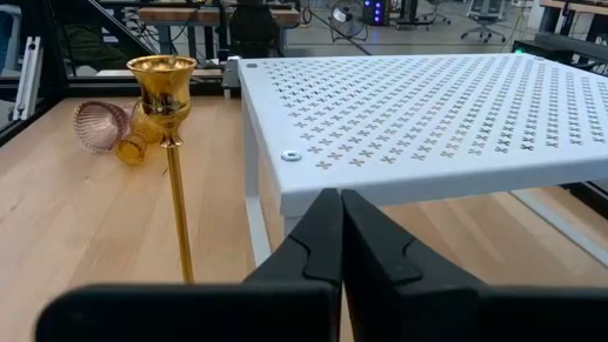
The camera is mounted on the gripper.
Which direction, right or left, gets the slim brass candlestick at (162, 72) over to the white perforated stand at (408, 129)?
right

Advancing 0.034m: do the gripper fingertips stop short of the slim brass candlestick at (162, 72)?
yep

Judging by the image, which way, down or up, should the white perforated stand at (408, 129) go to reach the slim brass candlestick at (162, 72)?
up

